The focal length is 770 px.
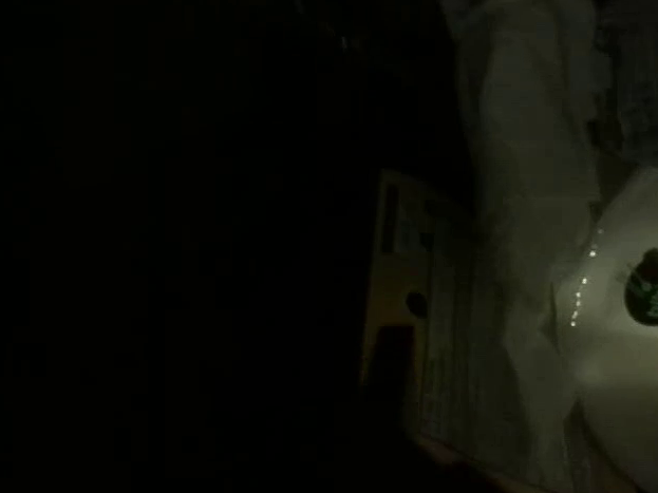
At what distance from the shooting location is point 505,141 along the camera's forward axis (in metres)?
0.193

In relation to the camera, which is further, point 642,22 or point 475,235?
point 475,235

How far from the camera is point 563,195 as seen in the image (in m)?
0.198

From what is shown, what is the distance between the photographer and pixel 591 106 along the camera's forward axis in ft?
0.633

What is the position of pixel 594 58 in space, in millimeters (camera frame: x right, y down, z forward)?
(67, -48, 188)

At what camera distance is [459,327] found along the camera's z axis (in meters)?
0.209

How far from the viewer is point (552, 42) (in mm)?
187

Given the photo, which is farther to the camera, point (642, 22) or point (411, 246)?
point (411, 246)

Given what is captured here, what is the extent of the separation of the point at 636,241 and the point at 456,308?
0.055m

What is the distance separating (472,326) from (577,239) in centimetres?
3.8

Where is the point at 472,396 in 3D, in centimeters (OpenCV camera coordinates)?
(3.9, 4.1, 20.8)

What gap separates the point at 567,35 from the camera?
0.613 feet

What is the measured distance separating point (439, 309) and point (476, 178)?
3.6cm

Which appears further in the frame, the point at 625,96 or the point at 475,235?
the point at 475,235

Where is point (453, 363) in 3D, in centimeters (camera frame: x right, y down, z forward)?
(3.4, 3.2, 20.6)

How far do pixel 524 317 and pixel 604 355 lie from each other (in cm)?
3.1

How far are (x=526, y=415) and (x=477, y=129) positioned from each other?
7.8 centimetres

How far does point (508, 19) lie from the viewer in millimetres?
186

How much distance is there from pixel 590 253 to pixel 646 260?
1.8cm

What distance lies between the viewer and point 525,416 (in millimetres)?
203

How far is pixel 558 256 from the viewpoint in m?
0.204
